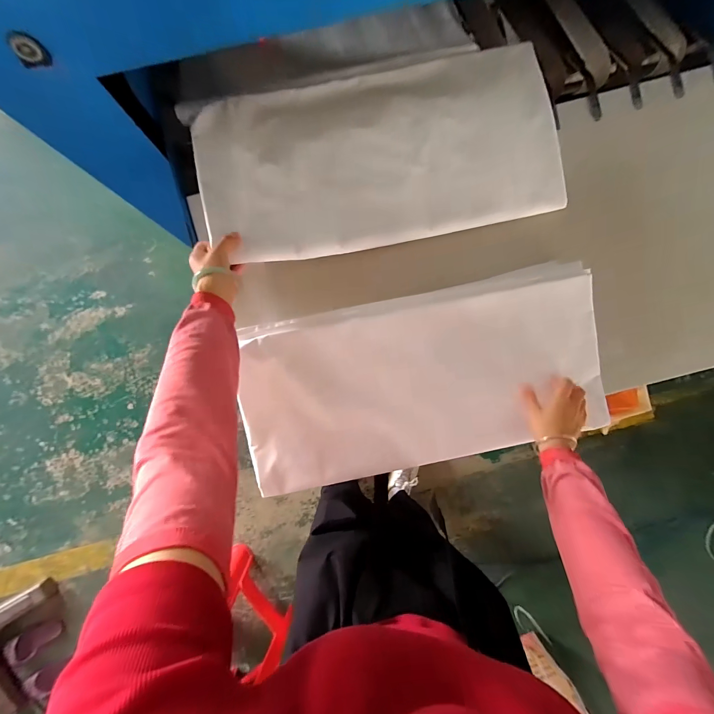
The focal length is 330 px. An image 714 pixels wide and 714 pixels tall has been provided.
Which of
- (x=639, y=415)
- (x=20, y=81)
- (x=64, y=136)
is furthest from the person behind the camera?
(x=639, y=415)

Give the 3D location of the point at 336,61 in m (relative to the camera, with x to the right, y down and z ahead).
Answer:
(-0.038, -0.545, 0.617)

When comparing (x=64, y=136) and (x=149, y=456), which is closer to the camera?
(x=149, y=456)

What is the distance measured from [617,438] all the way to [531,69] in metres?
1.254

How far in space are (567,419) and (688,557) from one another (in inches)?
54.59

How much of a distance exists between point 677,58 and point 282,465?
1033mm

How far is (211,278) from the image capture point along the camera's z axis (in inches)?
18.42

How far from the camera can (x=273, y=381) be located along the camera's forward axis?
21.87 inches

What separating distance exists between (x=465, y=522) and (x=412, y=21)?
145.7cm

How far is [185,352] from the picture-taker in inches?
15.07

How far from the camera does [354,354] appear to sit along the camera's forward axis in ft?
1.855

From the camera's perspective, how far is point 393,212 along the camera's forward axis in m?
0.577

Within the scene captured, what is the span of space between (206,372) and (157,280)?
111.3 centimetres

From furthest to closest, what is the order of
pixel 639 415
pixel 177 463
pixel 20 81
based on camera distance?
pixel 639 415 → pixel 20 81 → pixel 177 463

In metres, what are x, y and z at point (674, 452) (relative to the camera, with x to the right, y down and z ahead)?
(1.226, 0.368, 1.293)

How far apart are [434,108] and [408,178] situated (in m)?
0.127

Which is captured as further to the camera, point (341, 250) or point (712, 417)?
point (712, 417)

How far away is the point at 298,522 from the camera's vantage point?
1.264 metres

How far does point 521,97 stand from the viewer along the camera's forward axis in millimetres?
578

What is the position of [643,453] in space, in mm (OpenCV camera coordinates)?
(1095, 369, 1276)

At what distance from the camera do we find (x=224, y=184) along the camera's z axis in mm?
547

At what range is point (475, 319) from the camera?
0.570m
